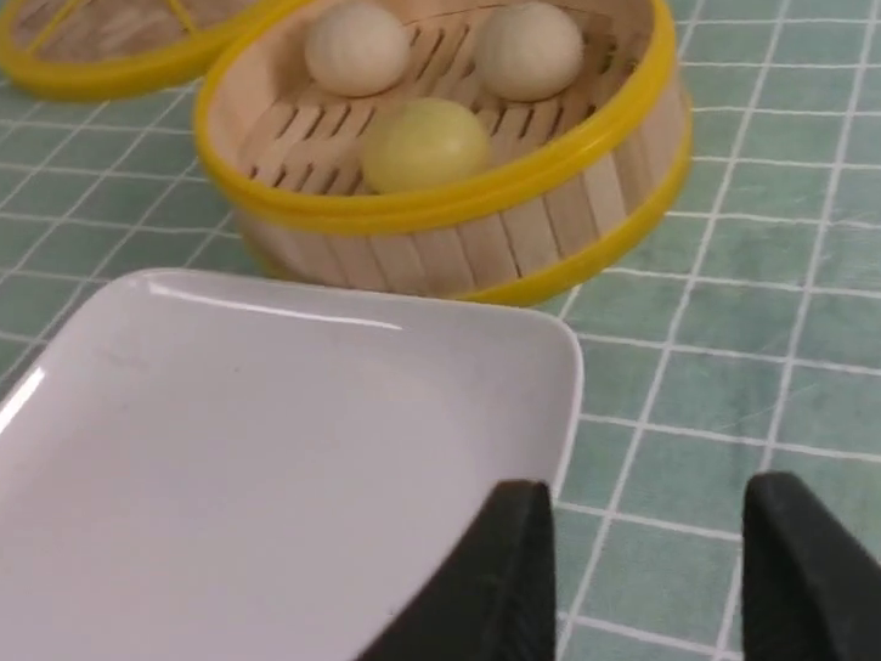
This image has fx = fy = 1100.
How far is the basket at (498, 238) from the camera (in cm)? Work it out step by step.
Actual size ≈ 20.7 cm
Opposite edges: (210, 178), (682, 84)
Size in the image = √((682 − 210)² + (178 − 84)²) = 481 px
Depth = focal length × actual size ÷ size in the image = 1100 × 20.7 ÷ 481 = 47.3 cm
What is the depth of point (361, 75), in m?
0.543
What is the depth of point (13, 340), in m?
0.512
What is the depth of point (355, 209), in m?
0.429
